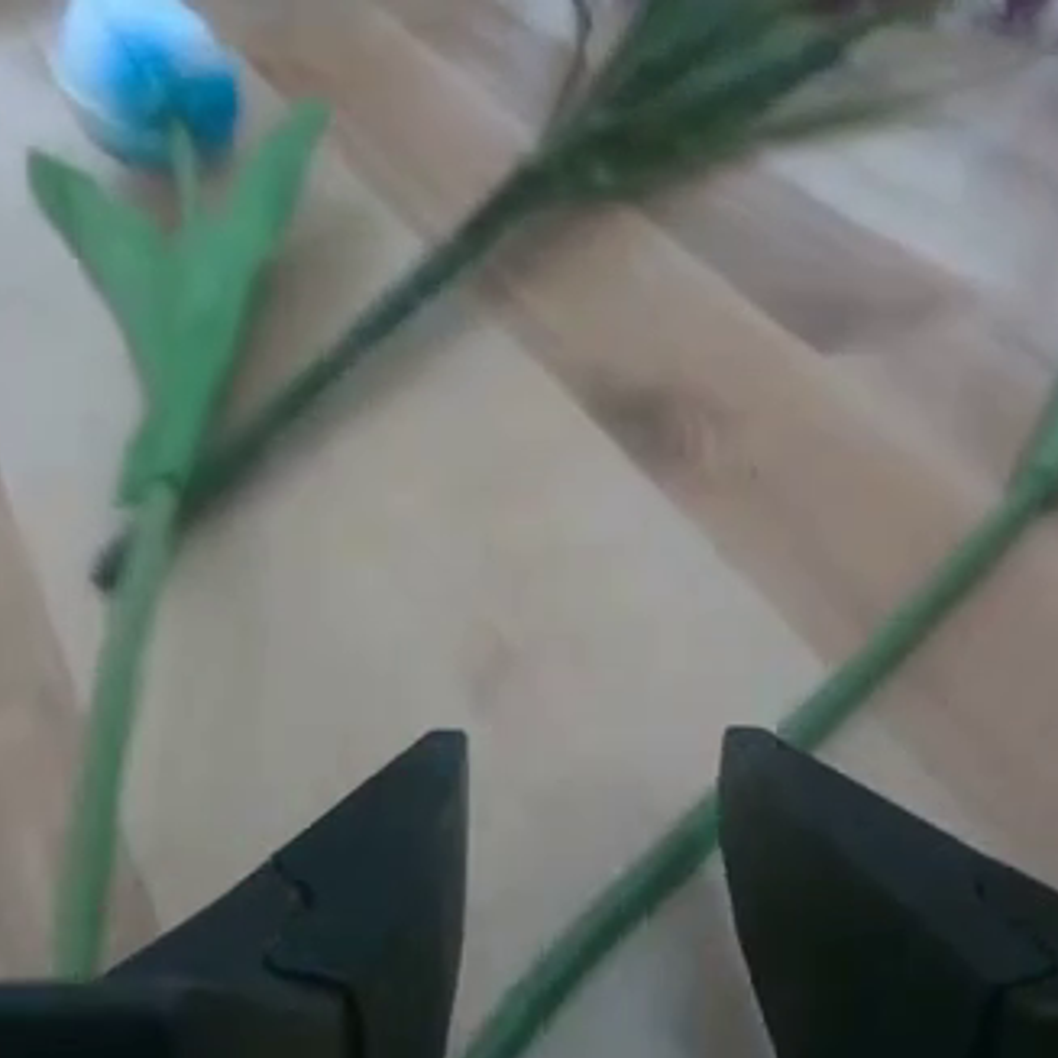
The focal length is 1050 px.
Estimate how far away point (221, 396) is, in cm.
16.9
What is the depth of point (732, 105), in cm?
24.0
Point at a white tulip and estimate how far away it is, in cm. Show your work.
Pixel: (143, 76)
Opposite edges: (59, 87), (237, 87)
Size in the image = 237 − 59 = 178 px
True size ≈ 3.6 cm
Depth = focal length × true size / size in the image = 1050 × 3.6 / 178 = 21.2 cm
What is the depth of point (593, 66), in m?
0.250
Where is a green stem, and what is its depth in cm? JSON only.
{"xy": [881, 648], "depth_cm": 13.9}
